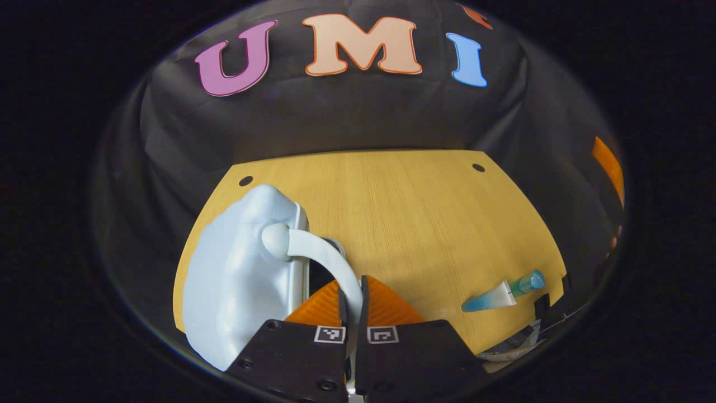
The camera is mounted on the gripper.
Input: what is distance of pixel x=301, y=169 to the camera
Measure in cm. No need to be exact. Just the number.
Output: 54
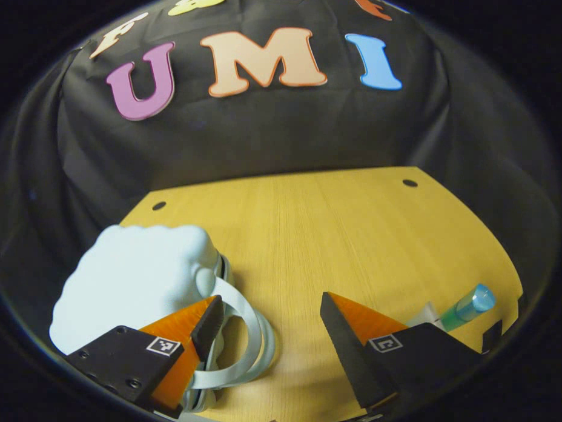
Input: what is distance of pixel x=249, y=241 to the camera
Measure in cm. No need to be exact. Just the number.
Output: 40
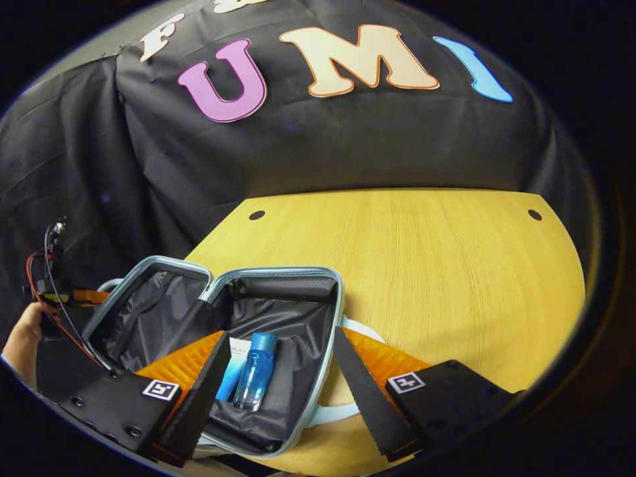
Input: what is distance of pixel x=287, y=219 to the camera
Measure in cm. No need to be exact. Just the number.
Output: 61
